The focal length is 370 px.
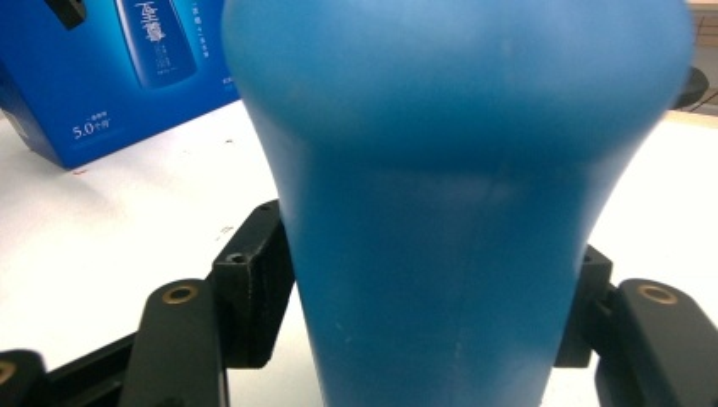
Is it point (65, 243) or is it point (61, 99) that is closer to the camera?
point (65, 243)

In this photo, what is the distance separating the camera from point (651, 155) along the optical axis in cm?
31.3

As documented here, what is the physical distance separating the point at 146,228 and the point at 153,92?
7.13 inches

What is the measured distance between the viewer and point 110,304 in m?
0.210

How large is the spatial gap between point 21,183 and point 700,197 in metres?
0.548

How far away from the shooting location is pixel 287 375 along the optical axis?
0.170 meters

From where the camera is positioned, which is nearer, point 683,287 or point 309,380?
point 309,380

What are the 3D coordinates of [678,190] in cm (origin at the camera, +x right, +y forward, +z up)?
(23.6, 27.0, 0.9)

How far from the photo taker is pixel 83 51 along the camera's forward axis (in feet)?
1.039

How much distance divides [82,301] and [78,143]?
192mm

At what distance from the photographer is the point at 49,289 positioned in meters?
0.222

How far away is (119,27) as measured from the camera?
0.332 m

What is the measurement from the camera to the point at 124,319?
20.0 centimetres

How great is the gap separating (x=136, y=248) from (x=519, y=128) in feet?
0.890

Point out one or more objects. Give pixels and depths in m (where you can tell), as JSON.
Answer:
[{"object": "blue carton", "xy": [110, 77], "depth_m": 0.340}, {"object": "blue bottle", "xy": [458, 170]}]

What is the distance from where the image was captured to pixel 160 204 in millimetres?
289

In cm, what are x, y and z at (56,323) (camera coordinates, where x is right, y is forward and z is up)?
(-16.6, 20.2, -6.6)
